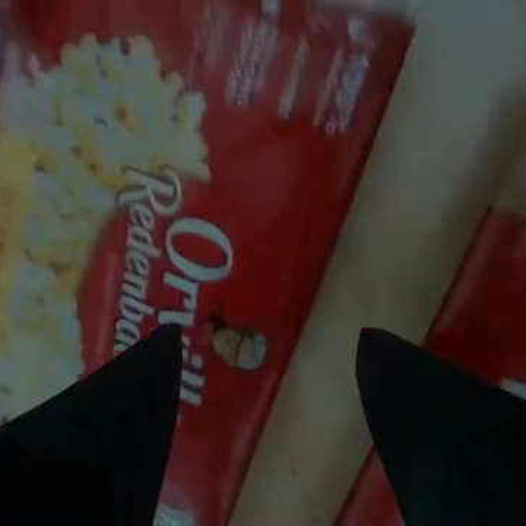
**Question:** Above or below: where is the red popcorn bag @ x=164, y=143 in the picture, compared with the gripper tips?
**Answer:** above

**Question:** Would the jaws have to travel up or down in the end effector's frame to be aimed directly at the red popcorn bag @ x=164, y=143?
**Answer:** up

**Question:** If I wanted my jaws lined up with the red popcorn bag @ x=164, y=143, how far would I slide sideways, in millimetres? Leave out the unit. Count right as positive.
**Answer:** -26

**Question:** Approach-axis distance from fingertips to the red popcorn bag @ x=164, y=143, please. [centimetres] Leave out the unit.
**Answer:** 1.4

